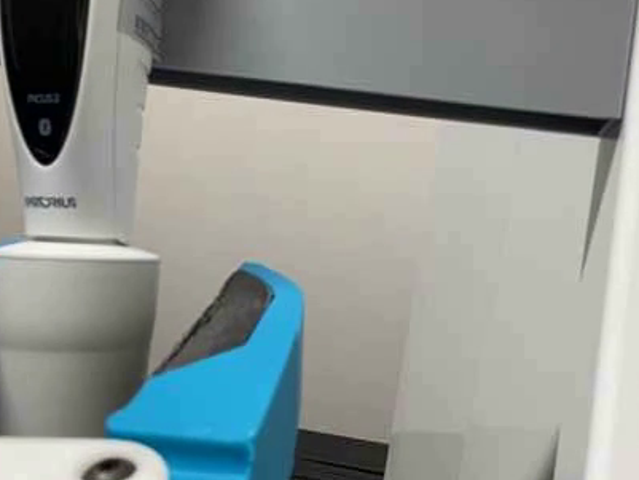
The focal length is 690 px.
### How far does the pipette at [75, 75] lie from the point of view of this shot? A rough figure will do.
15 cm.

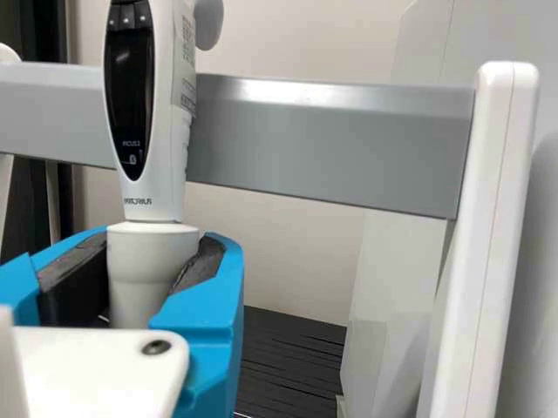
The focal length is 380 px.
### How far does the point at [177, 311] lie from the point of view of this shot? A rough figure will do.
8 cm.

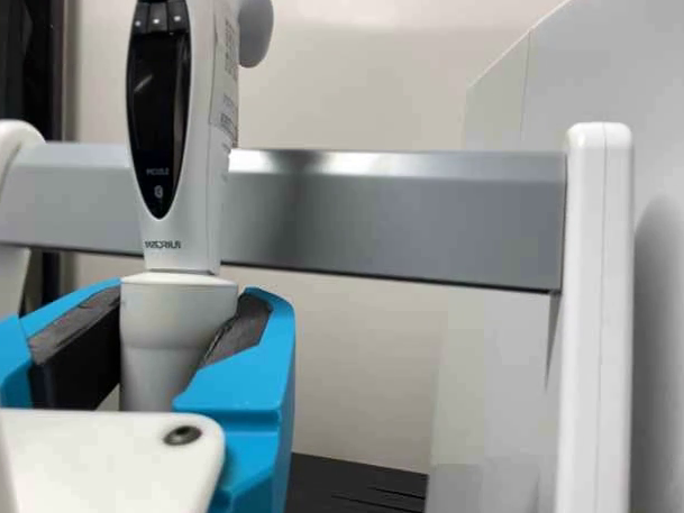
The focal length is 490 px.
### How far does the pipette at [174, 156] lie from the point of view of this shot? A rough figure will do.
11 cm.

